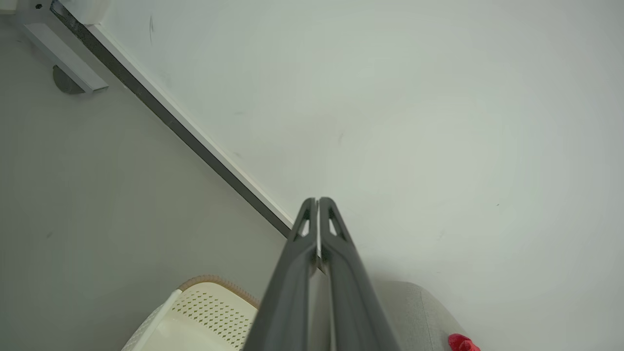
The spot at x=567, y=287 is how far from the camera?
About 727mm
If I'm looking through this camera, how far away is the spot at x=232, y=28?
About 501mm
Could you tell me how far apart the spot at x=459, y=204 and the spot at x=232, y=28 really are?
About 708mm
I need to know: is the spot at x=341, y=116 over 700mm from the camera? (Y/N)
N
